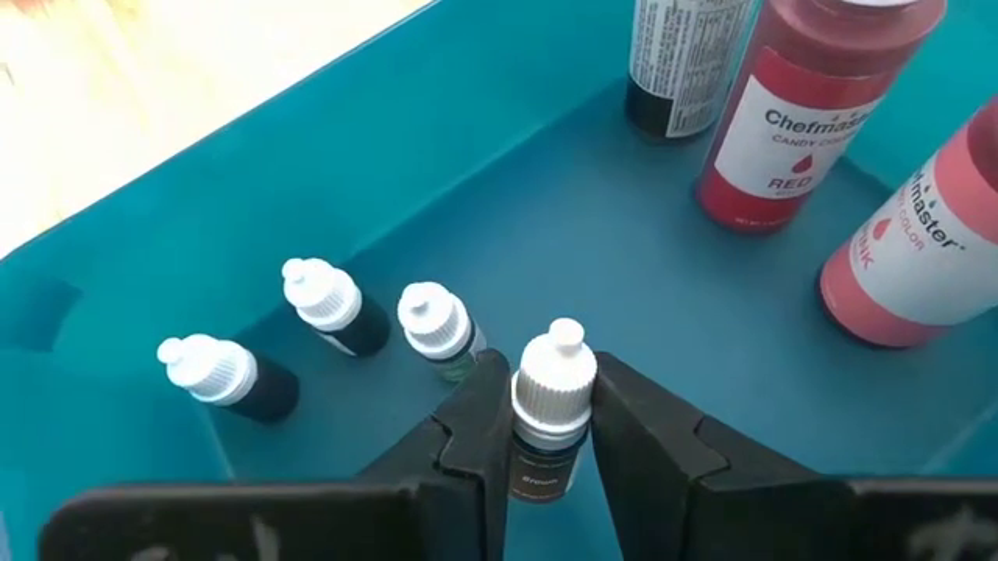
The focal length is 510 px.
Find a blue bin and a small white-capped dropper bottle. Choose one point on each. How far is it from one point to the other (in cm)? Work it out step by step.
Blue bin: pixel (445, 164), depth ≈ 18.6 cm
Small white-capped dropper bottle: pixel (234, 381), depth ≈ 13.9 cm
Offset in the image plane ≈ 8.9 cm
Depth offset = 18.6 - 13.9 = 4.7 cm
Distance = sqrt(offset in the image plane^2 + depth offset^2) = sqrt(8.9^2 + 4.7^2) = 10.1 cm
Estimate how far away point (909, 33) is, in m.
0.10
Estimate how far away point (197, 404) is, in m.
0.17
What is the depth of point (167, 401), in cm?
16.1
